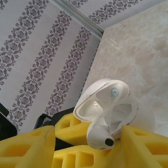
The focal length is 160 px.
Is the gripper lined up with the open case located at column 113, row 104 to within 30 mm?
yes
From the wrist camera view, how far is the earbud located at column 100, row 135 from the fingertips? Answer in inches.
around 0.4 in
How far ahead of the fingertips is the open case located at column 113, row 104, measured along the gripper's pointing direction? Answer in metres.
around 0.019 m
